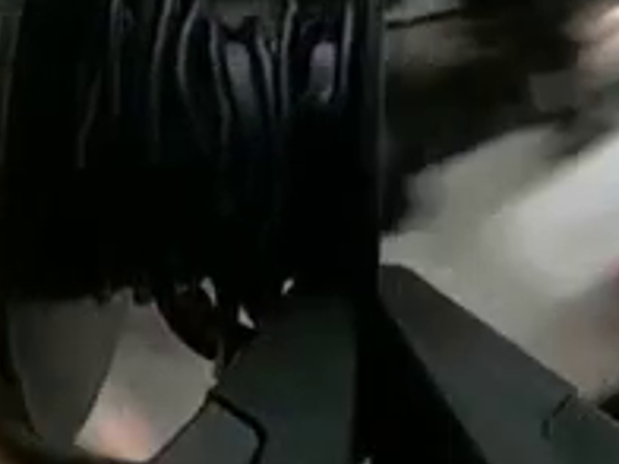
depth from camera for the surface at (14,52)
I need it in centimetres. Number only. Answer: 10.8
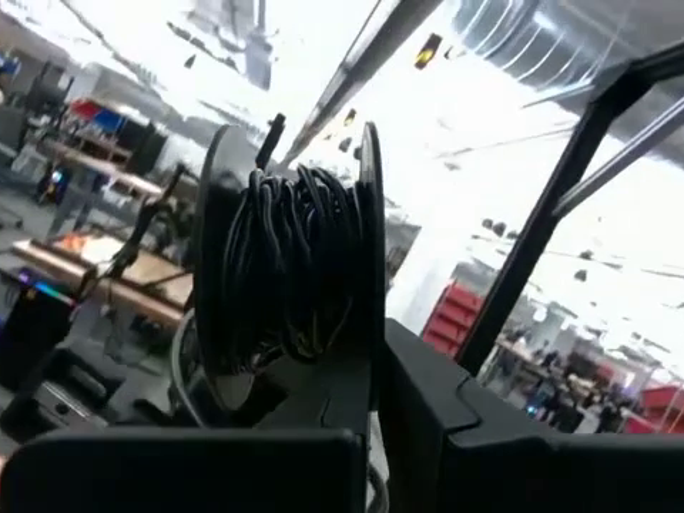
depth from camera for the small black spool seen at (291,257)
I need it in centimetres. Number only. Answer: 11.2
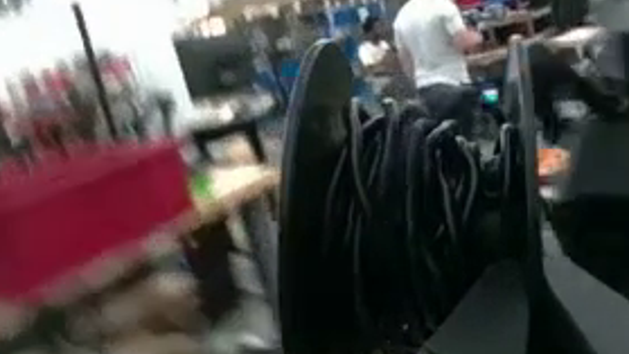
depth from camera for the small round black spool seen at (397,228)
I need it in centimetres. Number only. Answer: 11.3
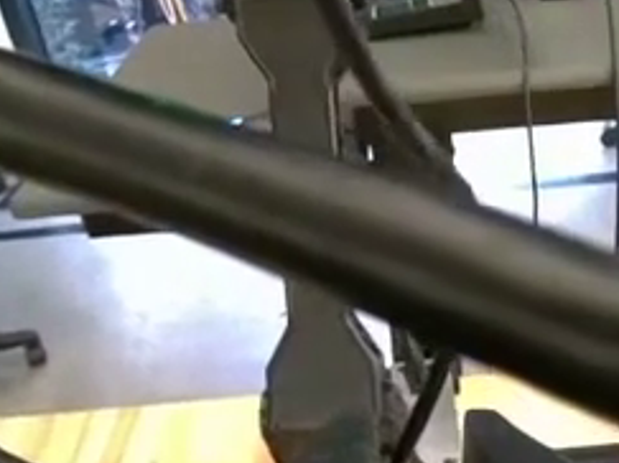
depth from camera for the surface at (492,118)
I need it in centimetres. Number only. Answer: 74.4
